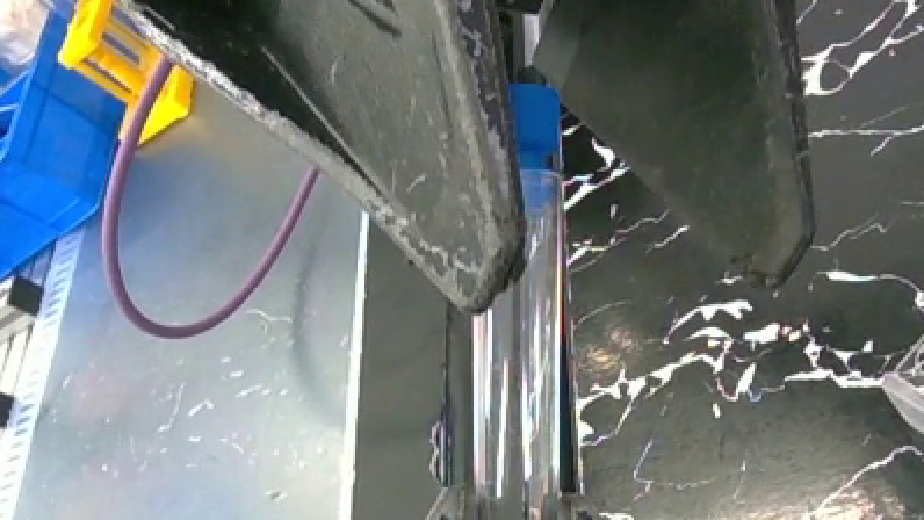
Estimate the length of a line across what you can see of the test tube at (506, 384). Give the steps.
Physical span ≈ 1.3 cm
Opposite edges: (472, 384), (560, 384)
Span in the image = 560 - 472 = 88 px
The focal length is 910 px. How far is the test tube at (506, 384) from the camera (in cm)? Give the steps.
Depth = focal length · physical span / span in the image = 910 · 1.3 / 88 = 13.4 cm
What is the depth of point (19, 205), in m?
0.75
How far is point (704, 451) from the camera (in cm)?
35.6
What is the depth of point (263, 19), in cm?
13.7
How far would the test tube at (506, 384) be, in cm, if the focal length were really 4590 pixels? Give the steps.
Depth = focal length · physical span / span in the image = 4590 · 1.3 / 88 = 67.8 cm
